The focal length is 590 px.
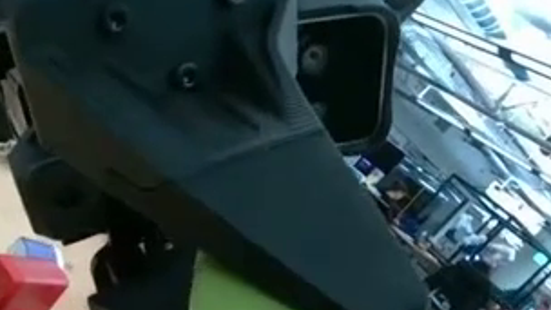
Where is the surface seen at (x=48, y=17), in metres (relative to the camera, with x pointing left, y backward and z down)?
(0.039, -0.100, -0.024)

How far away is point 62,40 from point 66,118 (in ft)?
0.045

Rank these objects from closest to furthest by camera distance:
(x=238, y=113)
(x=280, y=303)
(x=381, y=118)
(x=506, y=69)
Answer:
(x=280, y=303)
(x=238, y=113)
(x=381, y=118)
(x=506, y=69)

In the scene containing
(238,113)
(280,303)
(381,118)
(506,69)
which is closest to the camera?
(280,303)

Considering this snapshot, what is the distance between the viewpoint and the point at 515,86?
15.939 ft

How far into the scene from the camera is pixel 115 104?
0.329 feet

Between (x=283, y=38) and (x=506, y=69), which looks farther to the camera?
(x=506, y=69)

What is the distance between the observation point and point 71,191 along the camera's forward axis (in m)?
0.147

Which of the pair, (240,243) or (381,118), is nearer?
(240,243)

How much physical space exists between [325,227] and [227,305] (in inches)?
0.74

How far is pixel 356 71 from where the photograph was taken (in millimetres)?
183

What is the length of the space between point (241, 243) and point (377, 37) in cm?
10.8

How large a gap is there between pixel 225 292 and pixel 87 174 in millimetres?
36

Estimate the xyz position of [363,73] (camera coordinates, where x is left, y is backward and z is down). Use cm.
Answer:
(-2.6, -18.4, -2.4)

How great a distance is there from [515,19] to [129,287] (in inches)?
202.86

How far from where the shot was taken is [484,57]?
16.283ft

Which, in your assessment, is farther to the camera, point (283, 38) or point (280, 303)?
point (283, 38)

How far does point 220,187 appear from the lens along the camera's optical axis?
0.091m

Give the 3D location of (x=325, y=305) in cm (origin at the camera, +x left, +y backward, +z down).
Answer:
(-0.7, -8.1, 2.1)

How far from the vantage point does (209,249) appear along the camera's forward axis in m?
0.092

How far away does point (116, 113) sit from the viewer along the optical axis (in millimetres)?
98

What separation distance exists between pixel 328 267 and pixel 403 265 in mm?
11

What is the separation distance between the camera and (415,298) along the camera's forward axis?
8.3cm
